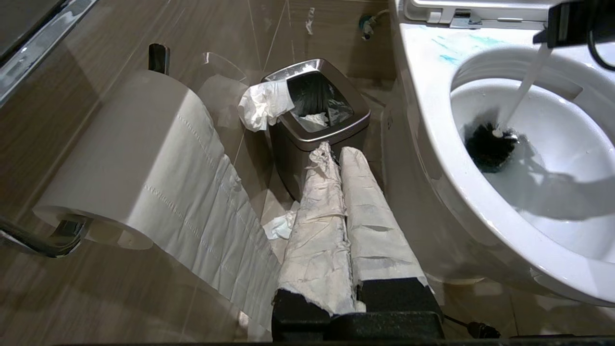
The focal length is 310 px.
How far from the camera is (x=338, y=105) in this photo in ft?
2.28

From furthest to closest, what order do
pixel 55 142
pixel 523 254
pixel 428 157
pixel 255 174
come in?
1. pixel 255 174
2. pixel 428 157
3. pixel 523 254
4. pixel 55 142

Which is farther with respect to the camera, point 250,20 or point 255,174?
point 255,174

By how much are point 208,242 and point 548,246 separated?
1.163 ft

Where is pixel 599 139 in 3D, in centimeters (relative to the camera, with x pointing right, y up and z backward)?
(48.5, 5.7, -51.2)

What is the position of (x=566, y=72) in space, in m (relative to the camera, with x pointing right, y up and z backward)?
(0.448, 0.175, -0.533)

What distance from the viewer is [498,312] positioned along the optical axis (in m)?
0.68

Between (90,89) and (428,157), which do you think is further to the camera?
(428,157)

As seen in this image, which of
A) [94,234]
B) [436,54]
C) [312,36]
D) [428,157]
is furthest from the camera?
[312,36]

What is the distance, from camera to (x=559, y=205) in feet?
1.68

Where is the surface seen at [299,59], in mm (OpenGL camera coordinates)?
(-23, 396, -1084)

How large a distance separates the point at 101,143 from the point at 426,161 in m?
0.39

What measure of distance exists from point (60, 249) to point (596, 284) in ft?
1.49

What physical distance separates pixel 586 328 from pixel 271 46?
948mm

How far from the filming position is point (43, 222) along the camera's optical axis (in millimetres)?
215

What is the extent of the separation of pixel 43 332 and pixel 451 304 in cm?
71.5

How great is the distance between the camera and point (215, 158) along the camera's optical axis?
255mm

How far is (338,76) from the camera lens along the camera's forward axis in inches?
26.96

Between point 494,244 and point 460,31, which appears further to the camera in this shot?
point 460,31

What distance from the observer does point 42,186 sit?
0.708 feet

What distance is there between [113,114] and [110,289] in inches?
7.38

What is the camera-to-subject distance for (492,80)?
583 mm

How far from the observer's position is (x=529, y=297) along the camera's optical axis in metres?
0.69
